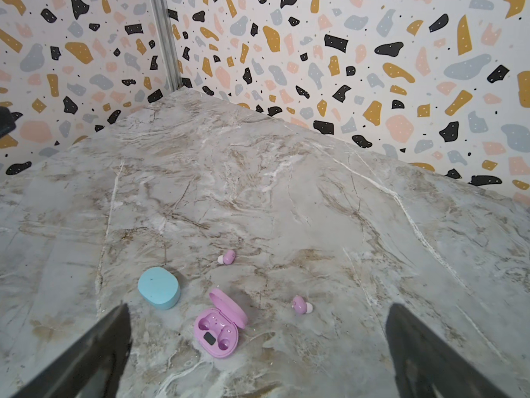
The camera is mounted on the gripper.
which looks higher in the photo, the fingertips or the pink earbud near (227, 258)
the pink earbud near (227, 258)
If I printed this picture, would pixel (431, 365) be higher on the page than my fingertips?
no
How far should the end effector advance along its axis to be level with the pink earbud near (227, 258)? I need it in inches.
about 9.3 inches
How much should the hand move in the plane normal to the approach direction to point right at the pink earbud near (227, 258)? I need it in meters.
0.044 meters left / 0.204 meters down
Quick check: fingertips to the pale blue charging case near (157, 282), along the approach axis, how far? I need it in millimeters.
about 192 millimeters
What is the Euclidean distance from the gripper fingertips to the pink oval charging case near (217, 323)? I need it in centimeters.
about 26.7 centimeters
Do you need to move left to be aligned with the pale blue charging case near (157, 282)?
yes
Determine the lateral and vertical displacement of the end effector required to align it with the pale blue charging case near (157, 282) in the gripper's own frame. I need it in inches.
5.3 inches left / 7.9 inches down
